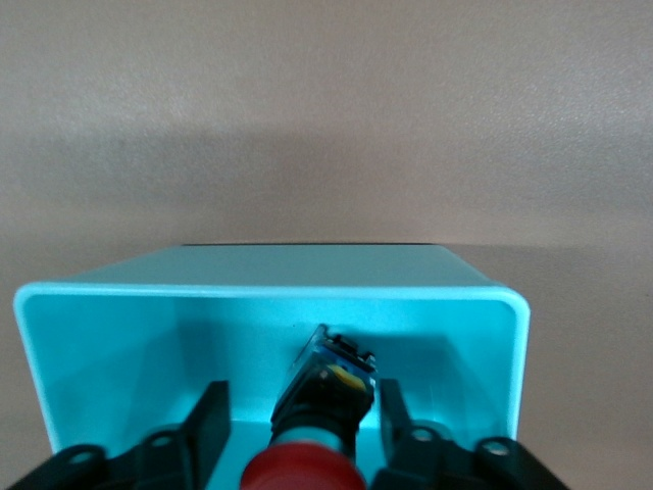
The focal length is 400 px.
distance gripper fingertips→the red button at pixel (291, 464)? Reply in plain English. -> The red button at pixel (291, 464) is 5.8cm away.
